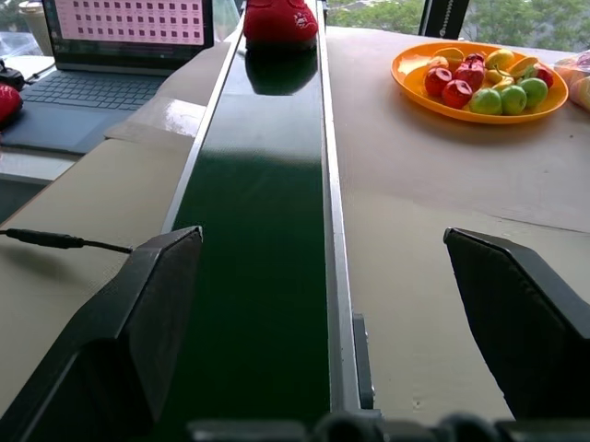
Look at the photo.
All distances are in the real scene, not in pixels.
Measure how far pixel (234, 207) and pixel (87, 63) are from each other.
~28.2 in
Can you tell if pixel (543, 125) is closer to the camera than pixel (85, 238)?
No.
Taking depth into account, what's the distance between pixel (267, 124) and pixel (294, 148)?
approx 1.2 in
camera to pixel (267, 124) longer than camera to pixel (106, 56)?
No.
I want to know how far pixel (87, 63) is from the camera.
Looks like 28.2 in.
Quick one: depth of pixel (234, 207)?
About 7.5 in.
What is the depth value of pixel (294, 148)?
Estimated at 8.7 in.
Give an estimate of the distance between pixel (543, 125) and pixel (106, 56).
Somewhere around 29.0 in.
